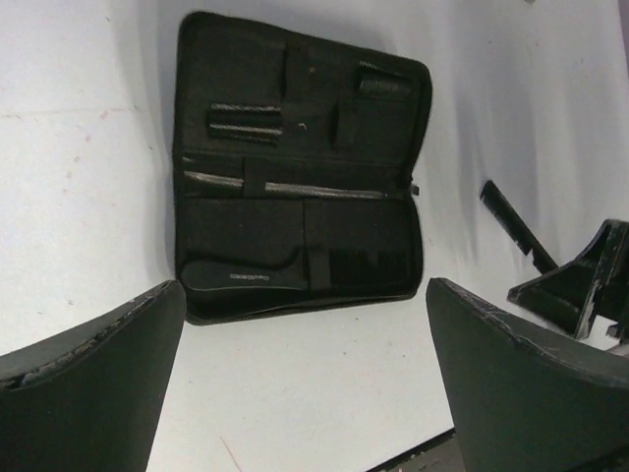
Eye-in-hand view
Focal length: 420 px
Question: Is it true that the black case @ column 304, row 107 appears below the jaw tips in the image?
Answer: No.

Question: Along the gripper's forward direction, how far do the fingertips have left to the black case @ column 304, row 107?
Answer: About 21 centimetres along the axis.

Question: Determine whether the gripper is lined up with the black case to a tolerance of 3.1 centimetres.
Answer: no

